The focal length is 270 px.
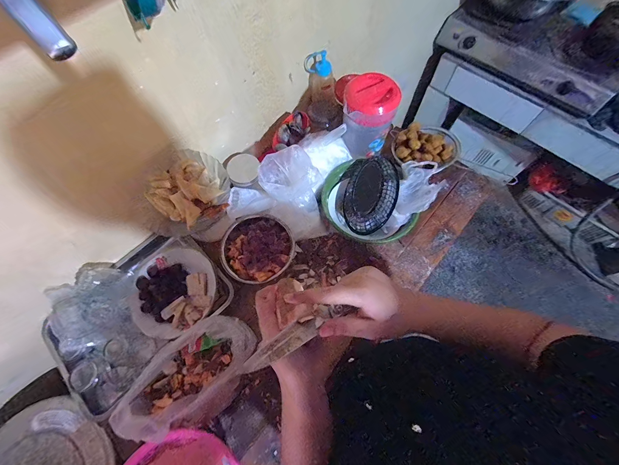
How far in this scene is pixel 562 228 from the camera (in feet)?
5.087

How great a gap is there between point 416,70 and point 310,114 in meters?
1.030

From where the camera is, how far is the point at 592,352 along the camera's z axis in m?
1.589

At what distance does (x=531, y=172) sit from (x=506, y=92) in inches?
19.64

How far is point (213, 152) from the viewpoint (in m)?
0.671

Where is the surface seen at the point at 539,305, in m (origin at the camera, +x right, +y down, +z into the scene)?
(1.245, 0.394, 1.437)

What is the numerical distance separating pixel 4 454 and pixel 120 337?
37.4 cm

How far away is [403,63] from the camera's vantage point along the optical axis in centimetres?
145.5

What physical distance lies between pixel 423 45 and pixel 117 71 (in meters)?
1.404

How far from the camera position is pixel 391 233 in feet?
2.121

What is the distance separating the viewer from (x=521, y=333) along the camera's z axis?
4.808ft

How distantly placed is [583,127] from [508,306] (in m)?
0.897

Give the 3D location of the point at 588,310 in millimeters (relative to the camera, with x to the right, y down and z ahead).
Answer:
(1530, 428, 1457)

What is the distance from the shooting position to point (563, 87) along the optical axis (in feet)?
3.383

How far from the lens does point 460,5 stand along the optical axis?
1142 millimetres

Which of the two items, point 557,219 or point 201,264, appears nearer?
point 201,264

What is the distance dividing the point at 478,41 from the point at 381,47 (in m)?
0.515

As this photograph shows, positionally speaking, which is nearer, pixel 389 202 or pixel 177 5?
pixel 177 5

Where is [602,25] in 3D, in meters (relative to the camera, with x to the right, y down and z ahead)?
(1.126, -0.795, 1.021)

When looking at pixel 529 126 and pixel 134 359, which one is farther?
pixel 529 126

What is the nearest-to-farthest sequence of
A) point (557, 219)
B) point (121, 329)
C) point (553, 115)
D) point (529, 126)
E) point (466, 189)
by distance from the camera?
point (121, 329) < point (466, 189) < point (553, 115) < point (529, 126) < point (557, 219)

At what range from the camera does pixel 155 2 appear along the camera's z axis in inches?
13.46

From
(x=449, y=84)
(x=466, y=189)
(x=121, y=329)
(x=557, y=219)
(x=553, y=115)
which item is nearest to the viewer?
(x=121, y=329)
